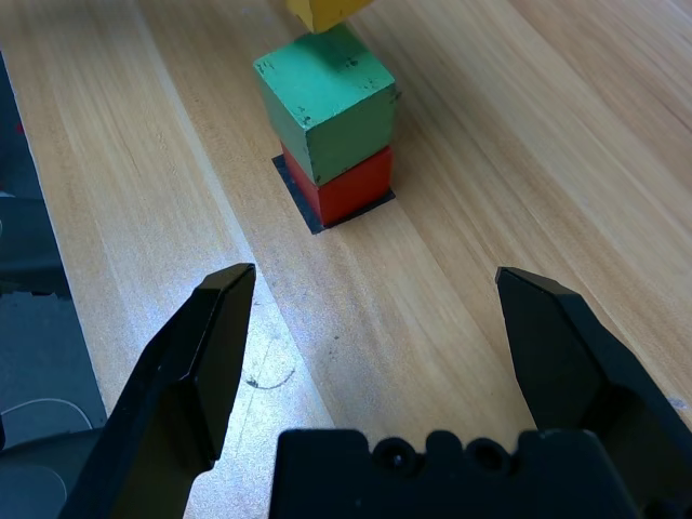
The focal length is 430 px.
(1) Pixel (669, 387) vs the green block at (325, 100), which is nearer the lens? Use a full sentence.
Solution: Depth-wise, of pixel (669, 387) and the green block at (325, 100), the nearer is the green block at (325, 100).
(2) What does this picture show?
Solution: It shows a robot gripper's view of colored blocks, including a green one stacked on a red one, on a wooden table.
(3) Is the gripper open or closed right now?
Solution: The gripper is open, with its two black fingers spread wide apart.
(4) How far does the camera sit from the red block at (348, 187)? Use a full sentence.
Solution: From the lens, the red block at (348, 187) is about 20.3 centimetres away.
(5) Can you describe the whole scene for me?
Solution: A black gripper with two spread fingers reaches over a light wood-grain tabletop. In front of it, a green block sits on a red block, which rests on a dark square patch, and part of a yellow block shows at the top edge. Beyond the table's left edge there is a dark area with a thin, pale curved line.
